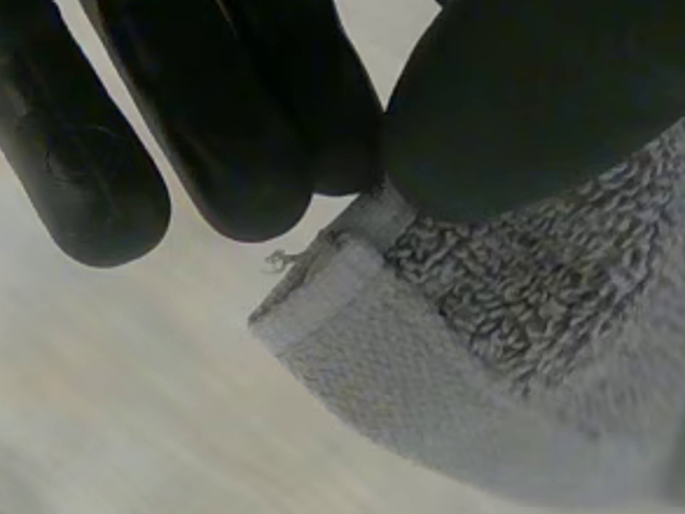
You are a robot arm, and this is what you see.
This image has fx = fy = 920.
Compute the norm of the vector from the surface at <19, 307> to the surface at <78, 442>.
Answer: 9.1 cm
How far does the camera sit from the surface at <78, 442>?
Answer: 55.3 cm
In this picture, how far from the camera is the surface at <127, 412>?
Answer: 55.3 cm
distance from camera to the surface at <106, 512>?
Answer: 54.8 cm
I'd like to know the distance between the surface at <106, 512> and the surface at <38, 332>.
Answer: 11.6 cm
Depth reading at the surface at <209, 344>?
Answer: 55.5 cm
In three-dimensional space, how far apart are the surface at <127, 412> and the surface at <286, 403>?
Answer: 9.6 cm
What's the depth to the surface at <38, 332>?
Answer: 56.2 cm
